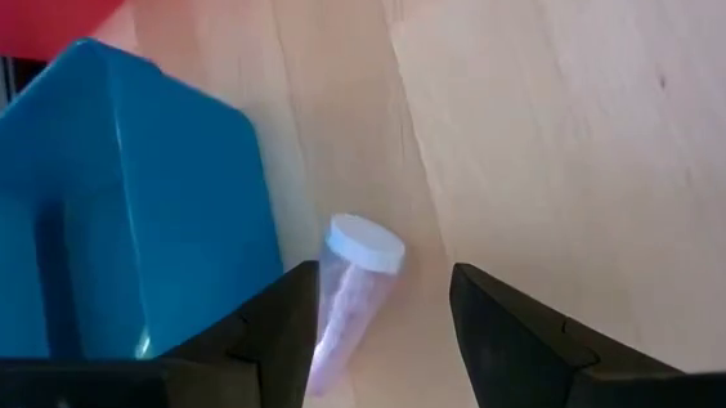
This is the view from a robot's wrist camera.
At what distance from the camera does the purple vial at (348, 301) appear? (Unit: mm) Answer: Around 131 mm.
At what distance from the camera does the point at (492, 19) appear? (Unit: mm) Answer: Around 131 mm.
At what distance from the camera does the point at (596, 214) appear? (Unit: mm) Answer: Around 116 mm.
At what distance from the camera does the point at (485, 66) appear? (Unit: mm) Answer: Around 131 mm.
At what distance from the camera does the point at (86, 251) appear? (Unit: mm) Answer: Around 234 mm.
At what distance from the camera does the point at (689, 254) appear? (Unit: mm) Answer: Around 106 mm.
